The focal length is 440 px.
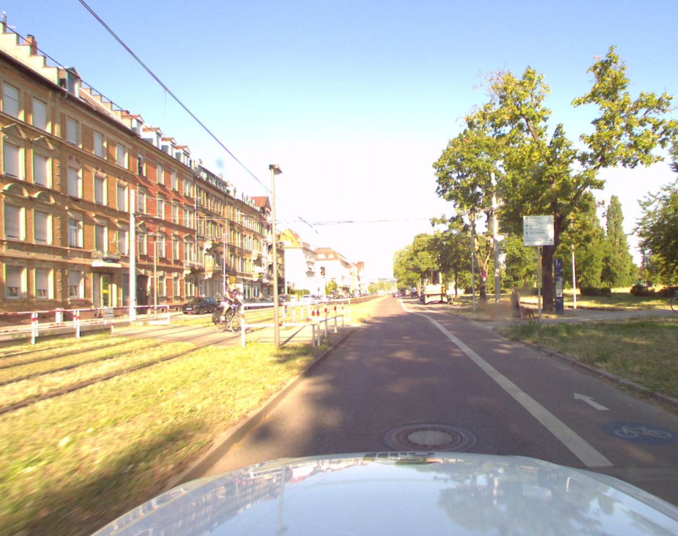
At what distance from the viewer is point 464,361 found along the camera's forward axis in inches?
359

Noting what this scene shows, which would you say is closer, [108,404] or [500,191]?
[108,404]

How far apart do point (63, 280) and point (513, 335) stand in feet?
104

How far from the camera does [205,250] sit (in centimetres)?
5539

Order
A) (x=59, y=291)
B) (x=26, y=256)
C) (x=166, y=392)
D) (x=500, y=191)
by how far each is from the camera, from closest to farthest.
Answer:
1. (x=166, y=392)
2. (x=500, y=191)
3. (x=26, y=256)
4. (x=59, y=291)

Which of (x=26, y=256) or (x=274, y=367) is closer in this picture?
(x=274, y=367)

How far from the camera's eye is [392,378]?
7502 millimetres

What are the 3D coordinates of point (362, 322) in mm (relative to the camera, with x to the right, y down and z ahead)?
(1268, 2614, 20897)

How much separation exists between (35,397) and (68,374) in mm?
2140

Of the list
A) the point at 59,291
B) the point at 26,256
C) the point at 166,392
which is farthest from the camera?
the point at 59,291

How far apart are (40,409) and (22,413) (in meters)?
0.21

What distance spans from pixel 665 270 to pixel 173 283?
44.1 meters

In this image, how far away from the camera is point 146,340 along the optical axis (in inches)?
575

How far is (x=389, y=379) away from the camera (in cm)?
742

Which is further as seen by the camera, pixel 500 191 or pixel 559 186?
pixel 500 191

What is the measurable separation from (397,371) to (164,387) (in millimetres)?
3979

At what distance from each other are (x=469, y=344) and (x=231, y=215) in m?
56.4

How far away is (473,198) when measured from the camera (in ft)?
79.9

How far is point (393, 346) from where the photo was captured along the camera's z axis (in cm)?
1205

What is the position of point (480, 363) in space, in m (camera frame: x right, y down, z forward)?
(3.05, 1.99, 8.87)

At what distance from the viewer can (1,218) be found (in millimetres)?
28644

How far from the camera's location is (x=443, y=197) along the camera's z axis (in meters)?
40.3

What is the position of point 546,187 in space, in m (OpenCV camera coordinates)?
(9.60, -3.63, 19.12)
